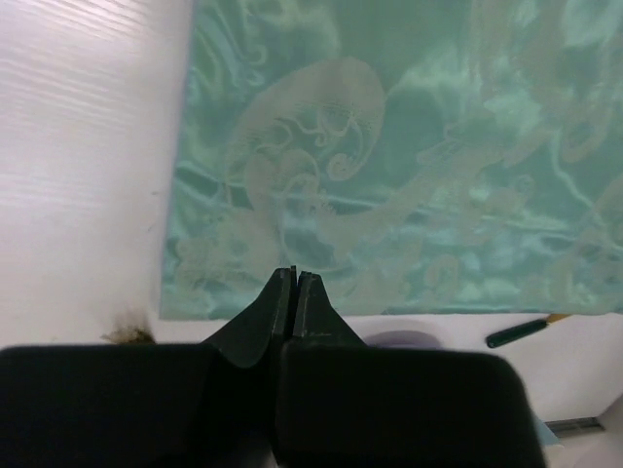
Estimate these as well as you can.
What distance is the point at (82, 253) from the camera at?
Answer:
Depth: 241 millimetres.
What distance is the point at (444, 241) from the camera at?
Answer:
Depth: 331 millimetres.
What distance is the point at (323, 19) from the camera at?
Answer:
Depth: 212 millimetres.
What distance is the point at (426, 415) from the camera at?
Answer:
Depth: 30 millimetres.
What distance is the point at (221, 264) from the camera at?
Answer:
Depth: 272 millimetres.
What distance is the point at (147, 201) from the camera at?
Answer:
Depth: 236 millimetres.
